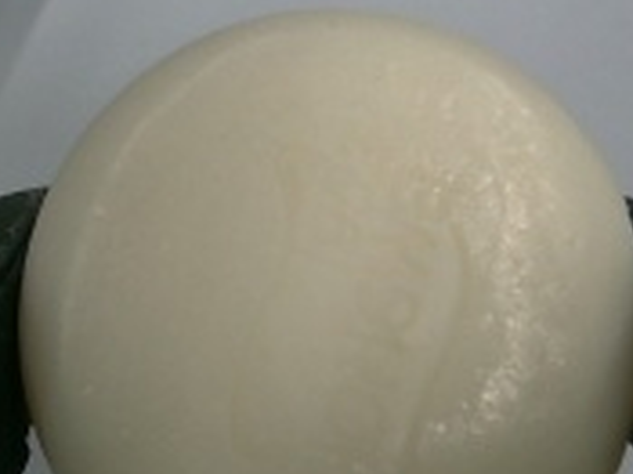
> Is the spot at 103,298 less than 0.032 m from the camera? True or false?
false
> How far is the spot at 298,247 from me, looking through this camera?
0.073 m
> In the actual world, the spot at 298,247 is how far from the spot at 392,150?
0.013 m
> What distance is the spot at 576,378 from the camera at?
0.075 m
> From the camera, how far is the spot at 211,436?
0.071 m
